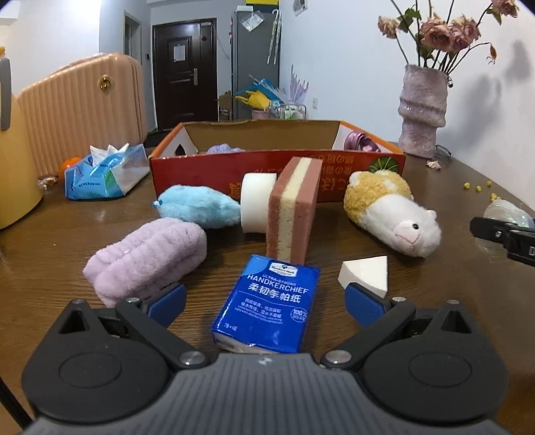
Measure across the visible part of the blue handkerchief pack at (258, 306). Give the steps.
Actual size ~ 5.2 cm
Endpoints: (226, 299), (308, 317)
Size in pixels = sqrt((308 - 226)**2 + (317 - 299)**2) = 84 px
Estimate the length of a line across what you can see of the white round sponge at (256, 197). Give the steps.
Actual size ~ 5.8 cm
Endpoints: (254, 232), (259, 172)
Size in pixels = sqrt((259 - 254)**2 + (232 - 172)**2) = 60 px
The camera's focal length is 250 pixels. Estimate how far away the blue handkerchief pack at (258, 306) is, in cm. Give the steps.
Distance from the camera = focal length * actual size / size in pixels = 250 * 5.2 / 84 = 15.5 cm
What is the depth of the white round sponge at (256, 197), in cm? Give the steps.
Distance from the camera = focal length * actual size / size in pixels = 250 * 5.8 / 60 = 24.2 cm
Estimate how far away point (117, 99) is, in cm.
37.2
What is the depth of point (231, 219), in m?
0.225
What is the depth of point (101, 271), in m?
0.155
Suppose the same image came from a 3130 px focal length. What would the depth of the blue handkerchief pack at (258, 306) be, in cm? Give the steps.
Distance from the camera = focal length * actual size / size in pixels = 3130 * 5.2 / 84 = 193.8 cm
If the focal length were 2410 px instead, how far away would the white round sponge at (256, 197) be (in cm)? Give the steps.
Distance from the camera = focal length * actual size / size in pixels = 2410 * 5.8 / 60 = 233.0 cm
